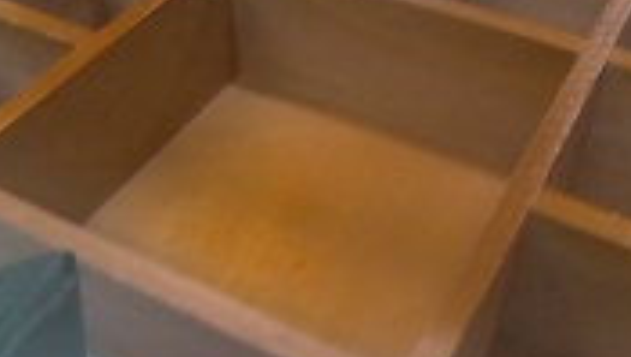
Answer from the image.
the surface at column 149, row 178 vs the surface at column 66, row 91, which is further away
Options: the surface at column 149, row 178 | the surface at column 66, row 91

the surface at column 149, row 178

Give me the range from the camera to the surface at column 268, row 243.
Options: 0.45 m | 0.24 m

0.24 m

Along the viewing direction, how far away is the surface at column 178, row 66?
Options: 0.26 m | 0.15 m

0.26 m

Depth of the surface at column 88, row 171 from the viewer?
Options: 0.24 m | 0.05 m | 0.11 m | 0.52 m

0.24 m

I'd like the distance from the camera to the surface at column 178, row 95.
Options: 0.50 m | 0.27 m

0.27 m

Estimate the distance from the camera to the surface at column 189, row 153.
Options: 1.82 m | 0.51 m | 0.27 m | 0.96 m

0.27 m

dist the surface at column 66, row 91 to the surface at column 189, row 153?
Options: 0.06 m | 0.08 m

0.06 m

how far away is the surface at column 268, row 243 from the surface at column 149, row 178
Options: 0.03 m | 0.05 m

0.05 m

